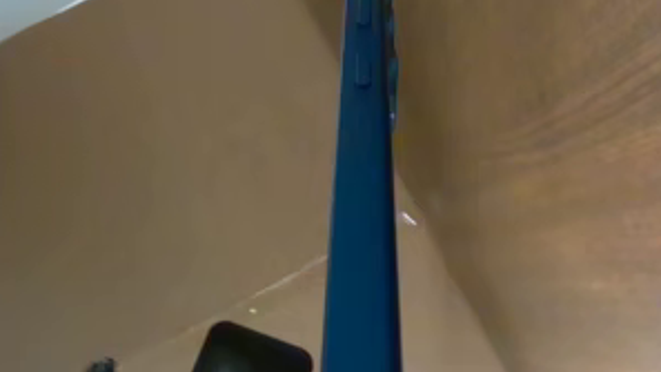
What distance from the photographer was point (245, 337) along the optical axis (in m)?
0.275

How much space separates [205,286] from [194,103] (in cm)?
21.7

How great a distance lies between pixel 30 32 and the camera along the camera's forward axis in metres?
0.878

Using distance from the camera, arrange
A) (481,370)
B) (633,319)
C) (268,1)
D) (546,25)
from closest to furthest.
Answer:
(546,25), (633,319), (481,370), (268,1)

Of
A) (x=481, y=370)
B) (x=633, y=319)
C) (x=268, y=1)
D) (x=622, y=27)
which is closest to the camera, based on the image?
(x=622, y=27)

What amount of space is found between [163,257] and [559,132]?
53.0 cm

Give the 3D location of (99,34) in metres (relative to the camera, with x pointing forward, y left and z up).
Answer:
(0.880, 0.275, 0.180)

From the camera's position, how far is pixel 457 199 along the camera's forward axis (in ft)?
2.336

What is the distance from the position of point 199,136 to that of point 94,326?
24.8 cm

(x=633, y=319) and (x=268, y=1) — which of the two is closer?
(x=633, y=319)

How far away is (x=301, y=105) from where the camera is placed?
0.879 m

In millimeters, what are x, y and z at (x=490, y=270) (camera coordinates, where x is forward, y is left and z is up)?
(725, -163, -86)

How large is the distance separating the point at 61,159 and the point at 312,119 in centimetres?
29.7

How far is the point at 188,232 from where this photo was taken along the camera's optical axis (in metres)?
0.851

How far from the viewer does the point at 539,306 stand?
25.18 inches

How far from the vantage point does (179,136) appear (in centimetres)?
86.6

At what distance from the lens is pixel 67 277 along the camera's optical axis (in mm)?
839

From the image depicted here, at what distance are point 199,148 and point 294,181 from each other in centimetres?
11.9

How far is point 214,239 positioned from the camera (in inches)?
33.48

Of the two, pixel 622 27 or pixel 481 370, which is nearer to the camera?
pixel 622 27

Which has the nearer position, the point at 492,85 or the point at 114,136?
the point at 492,85

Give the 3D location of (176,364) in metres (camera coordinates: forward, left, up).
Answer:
(0.829, 0.174, -0.204)

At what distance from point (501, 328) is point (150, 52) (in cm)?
52.2
